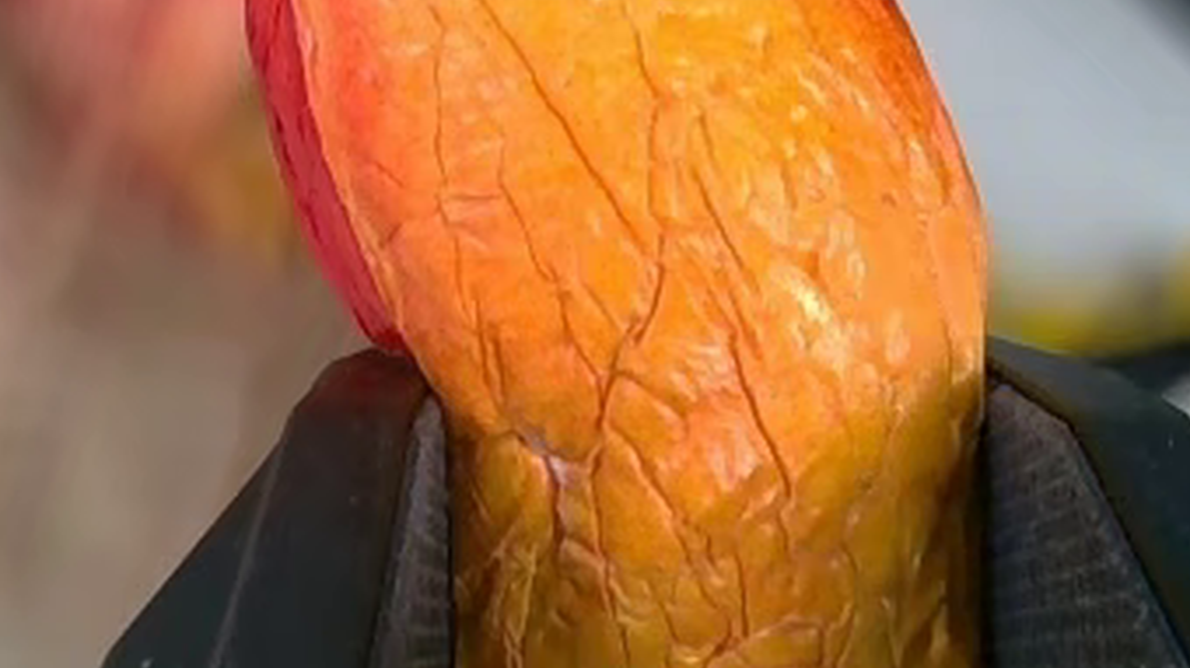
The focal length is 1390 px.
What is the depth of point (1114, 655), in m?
0.07
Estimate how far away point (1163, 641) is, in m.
0.06
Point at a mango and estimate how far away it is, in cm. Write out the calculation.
Pixel: (663, 417)
Edge pixels: (456, 513), (986, 385)
Size in pixels = sqrt((986 - 456)^2 + (513 - 385)^2) = 545 px
Real size: about 3.3 cm
Depth = focal length * real size / size in pixels = 1390 * 3.3 / 545 = 8.4 cm
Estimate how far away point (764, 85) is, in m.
0.08
